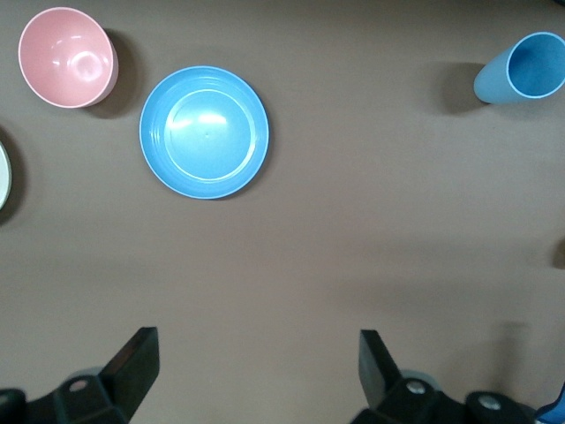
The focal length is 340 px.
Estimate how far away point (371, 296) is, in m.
0.570
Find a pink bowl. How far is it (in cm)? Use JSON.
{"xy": [65, 50], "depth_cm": 50.6}
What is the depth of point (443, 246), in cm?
55.5
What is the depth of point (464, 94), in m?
0.520
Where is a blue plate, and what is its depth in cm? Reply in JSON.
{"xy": [203, 125], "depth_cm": 53.1}
